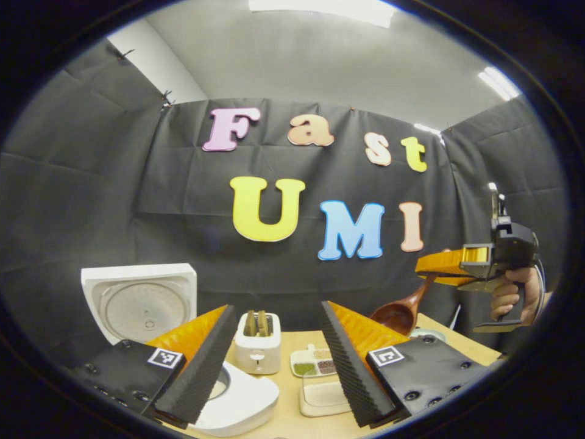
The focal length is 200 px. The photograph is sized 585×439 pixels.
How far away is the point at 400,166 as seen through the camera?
1.013 meters

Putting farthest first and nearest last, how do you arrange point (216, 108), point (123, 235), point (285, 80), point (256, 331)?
point (285, 80) > point (216, 108) > point (123, 235) > point (256, 331)

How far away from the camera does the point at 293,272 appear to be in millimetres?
912

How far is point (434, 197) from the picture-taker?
3.211ft

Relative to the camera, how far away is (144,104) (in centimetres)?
68.7

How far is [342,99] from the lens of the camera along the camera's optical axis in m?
2.136

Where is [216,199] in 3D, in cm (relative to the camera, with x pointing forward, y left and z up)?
(88.6, 36.5, 11.1)

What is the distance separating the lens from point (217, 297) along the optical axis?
83.5 cm

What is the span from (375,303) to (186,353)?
1079 mm

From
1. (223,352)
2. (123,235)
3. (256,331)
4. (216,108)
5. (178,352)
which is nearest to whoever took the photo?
(178,352)

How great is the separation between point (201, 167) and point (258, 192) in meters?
0.340

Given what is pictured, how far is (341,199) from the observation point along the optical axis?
3.177 ft

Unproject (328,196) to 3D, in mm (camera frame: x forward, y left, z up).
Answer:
(968, -185, 131)

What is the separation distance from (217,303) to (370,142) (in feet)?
4.321

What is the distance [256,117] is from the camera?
3.180ft

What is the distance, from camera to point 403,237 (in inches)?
37.69

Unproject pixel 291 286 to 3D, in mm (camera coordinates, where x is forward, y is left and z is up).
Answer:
(905, 0, -375)

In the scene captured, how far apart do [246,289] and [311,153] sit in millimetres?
848

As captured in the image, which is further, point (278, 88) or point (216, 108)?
point (278, 88)

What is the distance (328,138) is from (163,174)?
37.02 inches

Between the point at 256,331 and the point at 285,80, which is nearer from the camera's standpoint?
the point at 256,331

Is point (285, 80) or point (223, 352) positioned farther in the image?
point (285, 80)

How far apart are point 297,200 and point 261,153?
0.334 m
